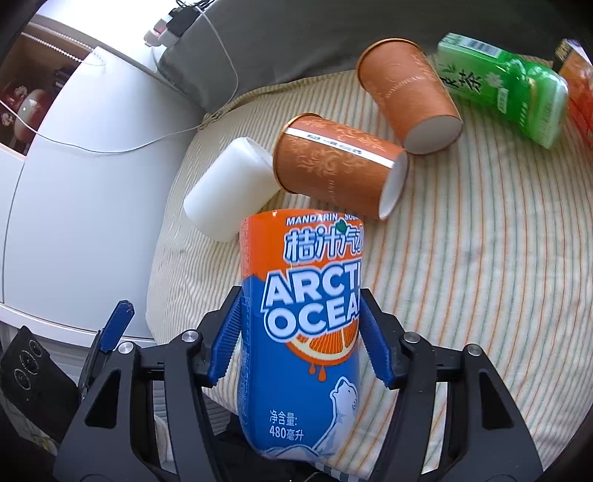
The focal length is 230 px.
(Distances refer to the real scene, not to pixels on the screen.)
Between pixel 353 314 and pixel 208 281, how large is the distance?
0.751 feet

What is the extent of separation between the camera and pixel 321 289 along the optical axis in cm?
8.4

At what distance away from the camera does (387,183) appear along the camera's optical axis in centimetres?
12.7

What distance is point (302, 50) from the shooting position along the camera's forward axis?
0.887ft

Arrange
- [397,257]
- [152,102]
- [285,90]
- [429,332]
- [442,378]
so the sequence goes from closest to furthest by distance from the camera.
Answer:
[442,378], [429,332], [397,257], [285,90], [152,102]

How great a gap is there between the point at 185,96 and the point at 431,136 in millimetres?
582

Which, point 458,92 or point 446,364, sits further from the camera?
point 458,92

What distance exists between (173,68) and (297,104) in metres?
0.328

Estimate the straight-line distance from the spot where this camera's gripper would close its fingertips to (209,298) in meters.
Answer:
0.178

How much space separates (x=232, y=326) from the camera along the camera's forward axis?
0.309ft

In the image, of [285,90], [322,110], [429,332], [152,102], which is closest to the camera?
[429,332]

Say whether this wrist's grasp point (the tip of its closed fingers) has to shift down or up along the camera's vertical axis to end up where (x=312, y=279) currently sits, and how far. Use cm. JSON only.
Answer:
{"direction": "up", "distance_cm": 2.0}

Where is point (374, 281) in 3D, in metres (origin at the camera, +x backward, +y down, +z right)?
(-0.158, 0.034, 0.056)

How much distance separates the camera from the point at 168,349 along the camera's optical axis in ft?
0.211

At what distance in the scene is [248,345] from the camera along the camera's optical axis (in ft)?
0.296

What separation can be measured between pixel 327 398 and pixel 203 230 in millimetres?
194

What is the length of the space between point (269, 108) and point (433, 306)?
0.340m

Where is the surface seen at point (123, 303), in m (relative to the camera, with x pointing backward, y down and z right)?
(-0.155, 0.062, -0.157)

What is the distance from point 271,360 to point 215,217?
167 mm

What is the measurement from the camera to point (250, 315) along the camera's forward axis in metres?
0.090

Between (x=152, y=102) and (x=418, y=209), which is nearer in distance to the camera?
(x=418, y=209)

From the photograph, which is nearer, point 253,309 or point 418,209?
point 253,309

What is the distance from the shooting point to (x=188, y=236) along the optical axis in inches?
13.31

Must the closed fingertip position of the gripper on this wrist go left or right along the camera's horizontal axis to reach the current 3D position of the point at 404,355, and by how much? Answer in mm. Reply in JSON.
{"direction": "right", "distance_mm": 38}

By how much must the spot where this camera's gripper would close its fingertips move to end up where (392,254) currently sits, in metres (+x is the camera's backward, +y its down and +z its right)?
(-0.027, -0.022, 0.068)

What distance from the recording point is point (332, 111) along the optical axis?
239mm

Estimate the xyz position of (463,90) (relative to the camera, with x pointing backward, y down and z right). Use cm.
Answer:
(-12.3, -12.0, 13.8)
